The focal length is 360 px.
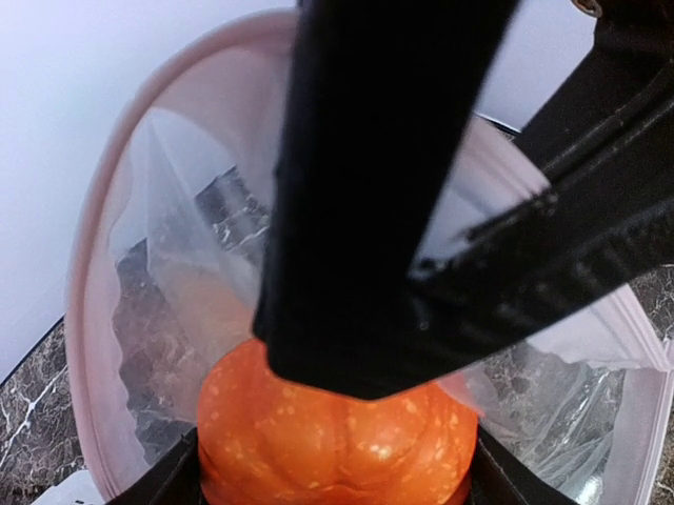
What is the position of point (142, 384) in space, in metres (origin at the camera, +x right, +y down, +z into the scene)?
(-0.204, 0.143, 0.343)

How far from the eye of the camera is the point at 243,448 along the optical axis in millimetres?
65

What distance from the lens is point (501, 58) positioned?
0.44 metres

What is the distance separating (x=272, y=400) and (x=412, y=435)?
29mm

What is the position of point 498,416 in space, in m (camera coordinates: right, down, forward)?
(0.141, 0.134, 0.256)

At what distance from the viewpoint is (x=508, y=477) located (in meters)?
0.06

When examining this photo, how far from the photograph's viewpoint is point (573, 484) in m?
0.20

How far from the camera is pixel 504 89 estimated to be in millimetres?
478

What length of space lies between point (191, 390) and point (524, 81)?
0.59m

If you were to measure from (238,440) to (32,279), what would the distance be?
0.52 m

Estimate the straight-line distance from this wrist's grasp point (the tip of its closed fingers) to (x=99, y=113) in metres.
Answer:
0.46

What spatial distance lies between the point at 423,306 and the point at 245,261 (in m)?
0.39

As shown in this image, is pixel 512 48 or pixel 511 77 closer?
pixel 512 48

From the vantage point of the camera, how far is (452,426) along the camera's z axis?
0.232 feet

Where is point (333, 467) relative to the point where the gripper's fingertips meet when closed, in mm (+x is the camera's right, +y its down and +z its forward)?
(-1, -13, -31)

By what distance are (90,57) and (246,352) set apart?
43.8 cm

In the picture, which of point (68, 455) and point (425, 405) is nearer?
point (425, 405)

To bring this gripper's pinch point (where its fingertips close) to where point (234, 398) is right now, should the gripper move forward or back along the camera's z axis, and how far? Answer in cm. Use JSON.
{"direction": "back", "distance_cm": 2.0}

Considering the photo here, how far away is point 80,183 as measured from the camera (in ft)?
1.28

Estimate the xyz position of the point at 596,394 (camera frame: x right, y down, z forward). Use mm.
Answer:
(233, 122, 237)

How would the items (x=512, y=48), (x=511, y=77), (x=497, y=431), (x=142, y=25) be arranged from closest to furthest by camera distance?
(x=497, y=431), (x=142, y=25), (x=512, y=48), (x=511, y=77)

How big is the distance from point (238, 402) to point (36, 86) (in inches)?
17.59

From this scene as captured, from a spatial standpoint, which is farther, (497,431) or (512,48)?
(512,48)

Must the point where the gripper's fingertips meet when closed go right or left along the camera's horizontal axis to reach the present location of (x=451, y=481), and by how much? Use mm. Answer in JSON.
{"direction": "right", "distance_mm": 25}

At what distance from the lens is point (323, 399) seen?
66 mm

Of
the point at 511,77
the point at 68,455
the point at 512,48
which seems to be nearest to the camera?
the point at 68,455

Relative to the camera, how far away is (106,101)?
0.36 metres
